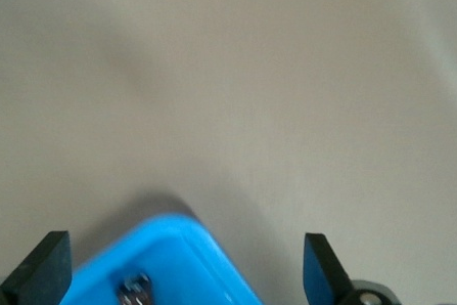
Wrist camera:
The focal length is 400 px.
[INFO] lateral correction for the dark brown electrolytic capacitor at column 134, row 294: Left.
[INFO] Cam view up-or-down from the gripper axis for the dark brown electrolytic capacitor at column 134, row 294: Down.
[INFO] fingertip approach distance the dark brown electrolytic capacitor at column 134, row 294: 13.1 cm.
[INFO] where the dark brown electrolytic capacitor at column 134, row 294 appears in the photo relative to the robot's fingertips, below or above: Below.
